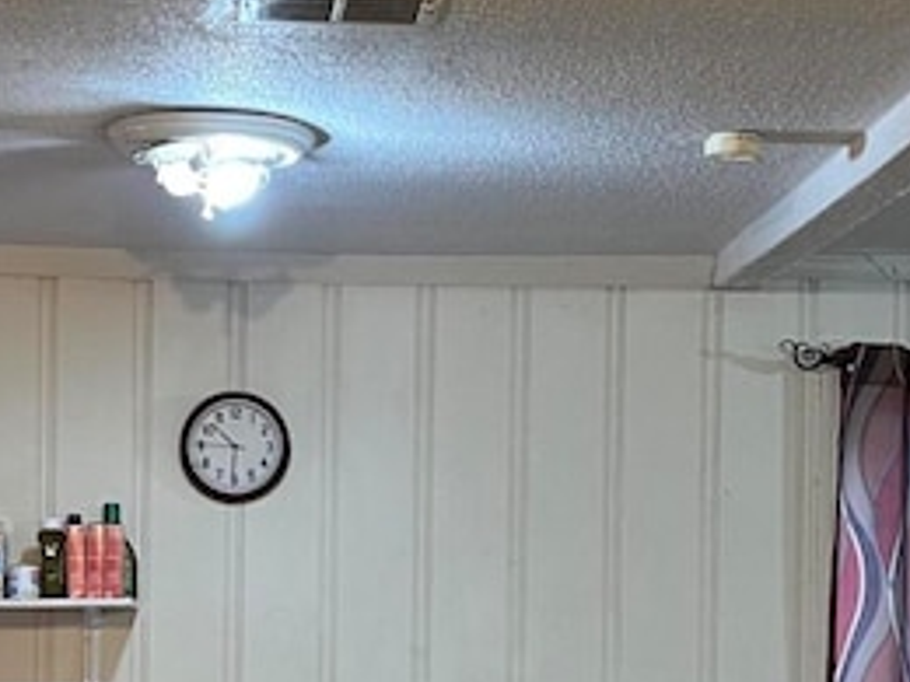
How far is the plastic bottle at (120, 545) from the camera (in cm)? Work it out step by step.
Opposite edges: (114, 500), (125, 601)
Real span ≈ 23.4 cm
Apparent span = √((125 - 114)² + (601 - 500)²) = 102 px
Focal length ≈ 1920 px
Depth = focal length × real span / apparent span = 1920 × 23.4 / 102 = 440.5 cm
